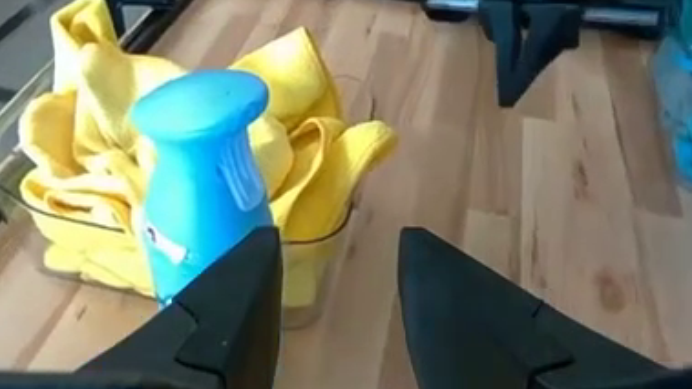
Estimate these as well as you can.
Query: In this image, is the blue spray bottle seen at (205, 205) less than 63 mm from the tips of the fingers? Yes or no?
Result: No
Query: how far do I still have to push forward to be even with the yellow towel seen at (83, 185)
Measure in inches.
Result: 10.2 in
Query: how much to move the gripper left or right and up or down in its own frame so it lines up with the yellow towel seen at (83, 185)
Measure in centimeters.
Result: Left: 14.8 cm and down: 9.5 cm
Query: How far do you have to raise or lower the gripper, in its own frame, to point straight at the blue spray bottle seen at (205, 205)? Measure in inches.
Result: Down: 1.5 in
